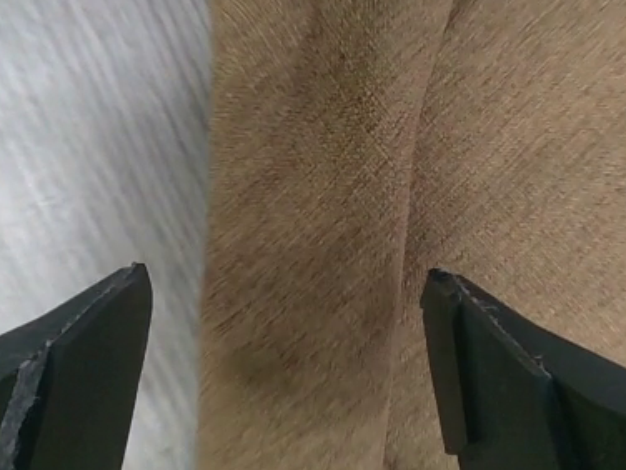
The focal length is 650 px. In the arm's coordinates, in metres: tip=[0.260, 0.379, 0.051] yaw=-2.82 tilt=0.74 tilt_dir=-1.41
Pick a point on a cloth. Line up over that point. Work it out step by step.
Cloth: at (518, 87)
Where the gripper would land: (283, 281)
Offset right in the image ≈ 0.067 m
Offset up in the image ≈ 0.048 m
Image right, in the arm's axes = (cos(yaw), sin(yaw)) = (cos(-2.82), sin(-2.82)) = (-0.949, -0.316)
Image up, in the arm's axes = (-sin(yaw), cos(yaw)) = (0.316, -0.949)
Move = offset right × image right + offset up × image up = 0.067 × (-0.949, -0.316) + 0.048 × (0.316, -0.949) = (-0.048, -0.067) m
New position = tip + move = (0.260, 0.379) + (-0.048, -0.067) = (0.212, 0.312) m
Length of the move = √((-0.048)² + (-0.067)²) = 0.082 m
Lined up before moving (within 0.02 m)? 0.082 ≥ 0.02, so no
